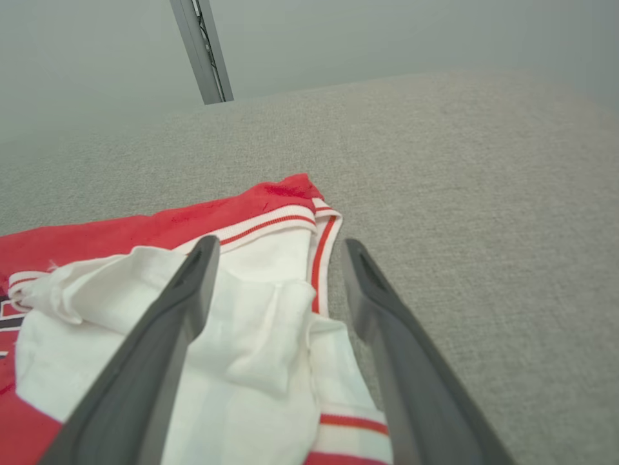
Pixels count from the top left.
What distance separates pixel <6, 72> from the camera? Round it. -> 56cm
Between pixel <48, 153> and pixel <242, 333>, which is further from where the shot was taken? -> pixel <48, 153>
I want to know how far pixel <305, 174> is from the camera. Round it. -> 21cm
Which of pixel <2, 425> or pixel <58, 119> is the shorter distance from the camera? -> pixel <2, 425>
